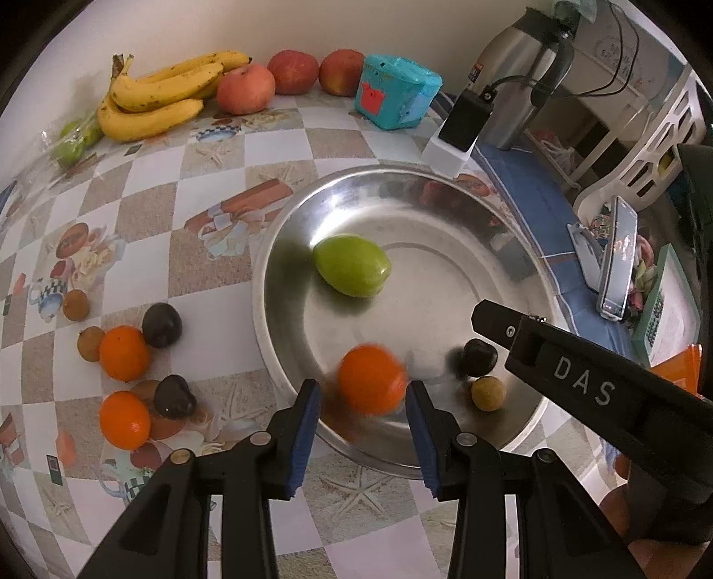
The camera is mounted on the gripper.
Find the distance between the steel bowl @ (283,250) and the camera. 17.1cm.
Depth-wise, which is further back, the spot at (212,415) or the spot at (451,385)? The spot at (451,385).
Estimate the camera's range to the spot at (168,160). 21.6cm.
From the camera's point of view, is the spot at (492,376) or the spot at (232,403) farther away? The spot at (492,376).
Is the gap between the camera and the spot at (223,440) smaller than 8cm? No.
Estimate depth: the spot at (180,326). 14.7cm.
